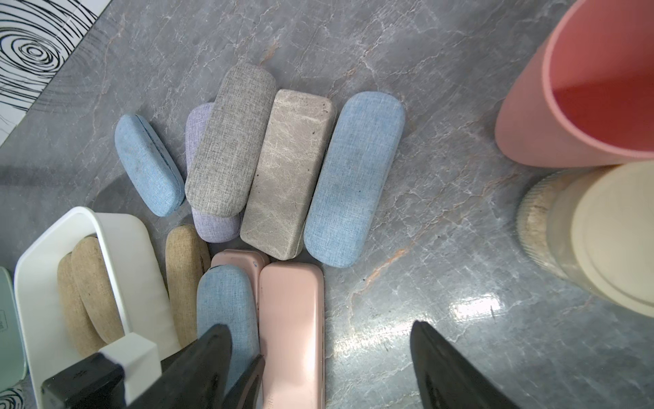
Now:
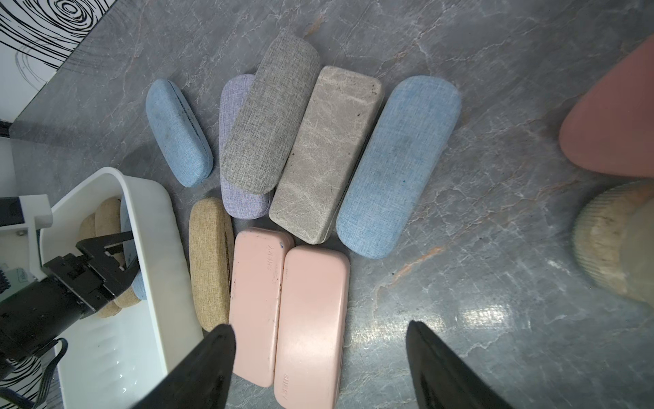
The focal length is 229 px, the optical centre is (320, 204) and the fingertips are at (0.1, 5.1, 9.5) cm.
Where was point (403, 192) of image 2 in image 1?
[360, 202]
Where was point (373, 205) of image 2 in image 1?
[334, 216]
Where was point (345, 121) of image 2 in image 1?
[302, 140]
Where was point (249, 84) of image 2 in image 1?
[210, 113]
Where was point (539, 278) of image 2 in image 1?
[494, 268]
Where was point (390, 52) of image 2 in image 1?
[340, 71]
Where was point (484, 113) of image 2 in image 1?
[429, 120]
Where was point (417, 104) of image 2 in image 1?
[364, 119]
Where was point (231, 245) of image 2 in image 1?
[207, 270]
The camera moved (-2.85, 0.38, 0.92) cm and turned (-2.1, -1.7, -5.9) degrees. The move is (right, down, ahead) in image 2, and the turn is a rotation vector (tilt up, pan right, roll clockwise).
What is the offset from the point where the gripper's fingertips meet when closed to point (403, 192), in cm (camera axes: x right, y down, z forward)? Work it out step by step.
In image 1: (360, 202)
Lens distortion: small
Corrected for the turn = (360, 202) rotated by (2.1, 1.7, 5.9) degrees = (367, 198)
Parallax in x = 367 - 403 = -36 px
Pixels from centre = 367 - 320 = 47 px
Depth = (focal length · move right - pixels from centre · move ahead) / parallax = (229 · (-2.85) - 47 · 0.92) / (-36) = (-652.65 - 43.24) / (-36) = -695.89 / (-36) = 19.3 cm
Right of the camera = (x - centre x) · depth / focal length = (403 - 320) · 19.3 / 229 = 7.0 cm
Down from the camera = (y - centre y) · depth / focal length = (192 - 204) · 19.3 / 229 = -1.0 cm
From the fingertips = (right, down, depth) - fingertips = (7.0, -1.0, 19.3) - (0.1, 5.1, 9.5) = (6.9, -6.1, 9.8) cm
Is that point where the fingertips would close? no
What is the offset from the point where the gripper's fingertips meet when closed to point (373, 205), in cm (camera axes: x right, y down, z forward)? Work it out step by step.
In image 1: (334, 216)
Lens distortion: small
Corrected for the turn = (334, 216) rotated by (2.1, 1.7, 5.9) degrees = (340, 209)
Parallax in x = 340 - 373 = -33 px
Pixels from centre = 340 - 320 = 20 px
Depth = (focal length · move right - pixels from centre · move ahead) / parallax = (229 · (-2.85) - 20 · 0.92) / (-33) = (-652.65 - 18.4) / (-33) = -671.05 / (-33) = 20.3 cm
Right of the camera = (x - centre x) · depth / focal length = (373 - 320) · 20.3 / 229 = 4.7 cm
Down from the camera = (y - centre y) · depth / focal length = (205 - 204) · 20.3 / 229 = 0.1 cm
From the fingertips = (right, down, depth) - fingertips = (4.7, 0.1, 20.3) - (0.1, 5.1, 9.5) = (4.6, -5.0, 10.8) cm
Is that point where the fingertips would close? no
